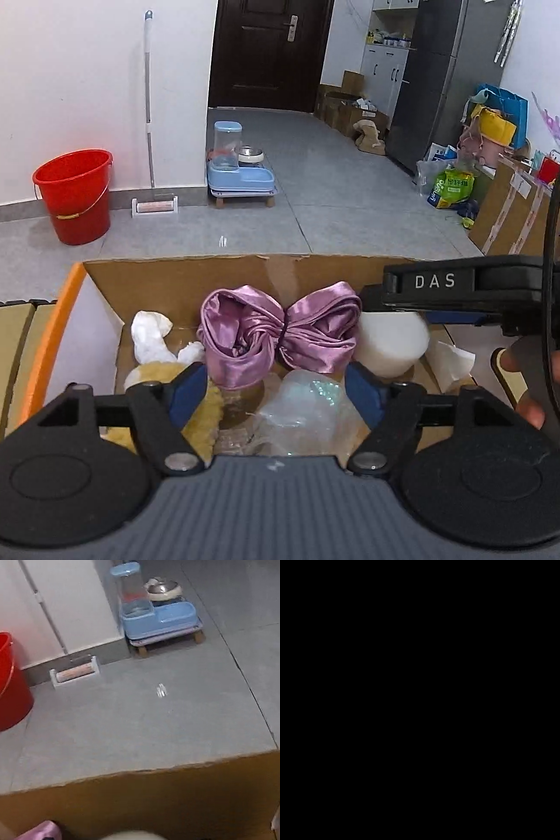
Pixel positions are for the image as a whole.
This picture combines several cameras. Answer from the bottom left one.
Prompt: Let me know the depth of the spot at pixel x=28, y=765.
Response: approximately 107.6 centimeters

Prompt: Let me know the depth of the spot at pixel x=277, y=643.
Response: approximately 124.2 centimeters

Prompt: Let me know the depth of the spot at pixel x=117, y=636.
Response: approximately 135.1 centimeters

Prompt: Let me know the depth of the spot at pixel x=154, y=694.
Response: approximately 117.2 centimeters

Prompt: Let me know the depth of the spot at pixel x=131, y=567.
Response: approximately 125.0 centimeters

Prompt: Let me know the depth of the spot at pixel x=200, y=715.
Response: approximately 103.3 centimeters

